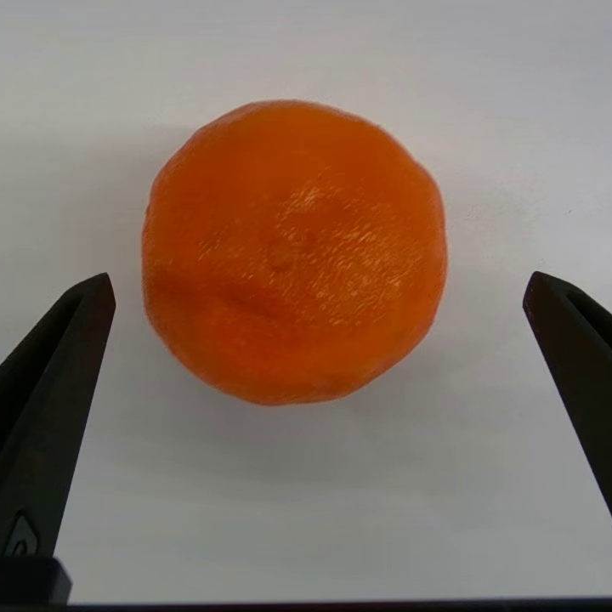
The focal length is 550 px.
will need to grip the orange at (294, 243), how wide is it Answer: About 6.4 cm.
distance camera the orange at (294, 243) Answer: About 10.4 cm.
